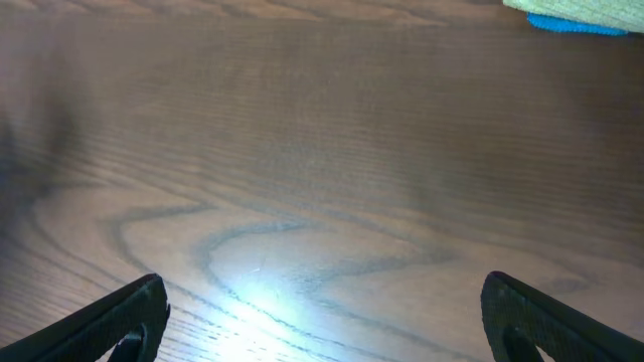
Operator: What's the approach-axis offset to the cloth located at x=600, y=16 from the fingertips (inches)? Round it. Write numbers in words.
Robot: seven inches
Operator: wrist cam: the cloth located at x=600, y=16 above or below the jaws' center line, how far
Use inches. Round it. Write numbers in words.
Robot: up: three inches
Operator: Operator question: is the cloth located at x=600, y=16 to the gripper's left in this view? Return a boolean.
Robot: false
